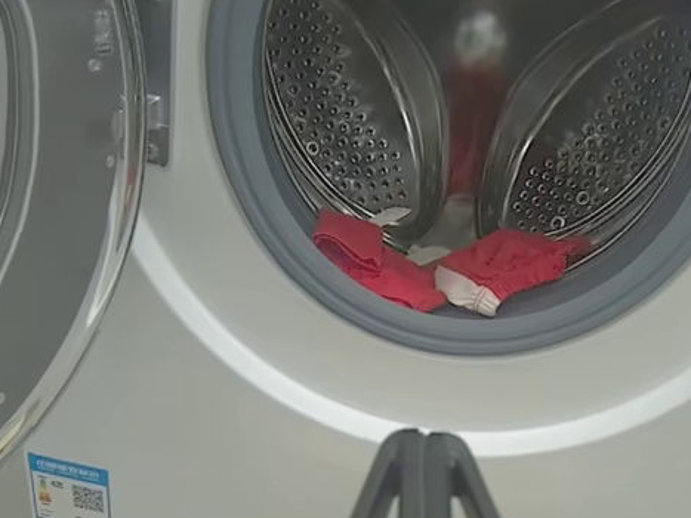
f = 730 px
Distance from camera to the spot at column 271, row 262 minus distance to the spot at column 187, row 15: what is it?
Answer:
About 0.064 meters.
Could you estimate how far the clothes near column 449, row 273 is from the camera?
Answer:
About 0.488 meters.
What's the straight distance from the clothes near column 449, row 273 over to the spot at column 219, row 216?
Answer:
About 0.153 meters.
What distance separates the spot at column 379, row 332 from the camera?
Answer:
About 0.491 meters.
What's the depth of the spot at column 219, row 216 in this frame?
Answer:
About 0.476 meters.
